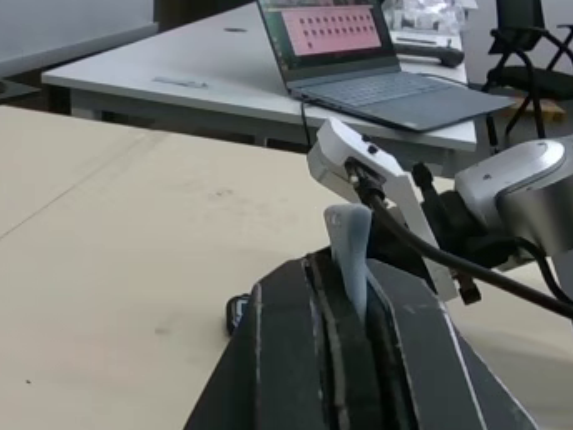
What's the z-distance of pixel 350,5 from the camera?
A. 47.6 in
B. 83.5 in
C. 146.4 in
A
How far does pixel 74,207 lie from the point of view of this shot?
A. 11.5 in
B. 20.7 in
B
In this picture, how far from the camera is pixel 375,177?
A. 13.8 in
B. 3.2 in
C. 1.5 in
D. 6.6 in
A
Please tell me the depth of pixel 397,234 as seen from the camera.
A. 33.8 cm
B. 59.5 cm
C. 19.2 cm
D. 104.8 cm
A
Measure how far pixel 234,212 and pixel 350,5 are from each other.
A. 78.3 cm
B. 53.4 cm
A
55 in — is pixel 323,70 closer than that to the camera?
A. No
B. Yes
B
